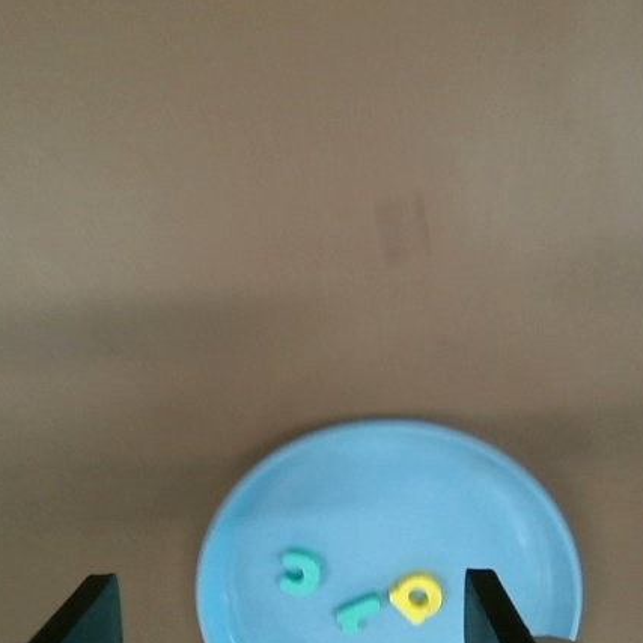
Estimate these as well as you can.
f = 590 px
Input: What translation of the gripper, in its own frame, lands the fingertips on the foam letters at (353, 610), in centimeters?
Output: Right: 2 centimeters; down: 9 centimeters; forward: 15 centimeters.
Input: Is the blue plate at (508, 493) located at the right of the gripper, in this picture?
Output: Yes.
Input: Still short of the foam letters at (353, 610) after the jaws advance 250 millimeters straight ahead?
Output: No.
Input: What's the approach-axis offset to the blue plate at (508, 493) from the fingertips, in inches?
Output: 6 inches.
